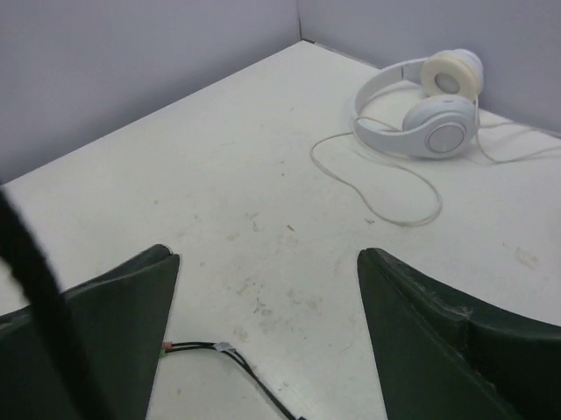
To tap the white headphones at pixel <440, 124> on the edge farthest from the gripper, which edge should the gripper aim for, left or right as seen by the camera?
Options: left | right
right
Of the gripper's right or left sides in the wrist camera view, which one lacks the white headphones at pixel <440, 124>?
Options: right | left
left
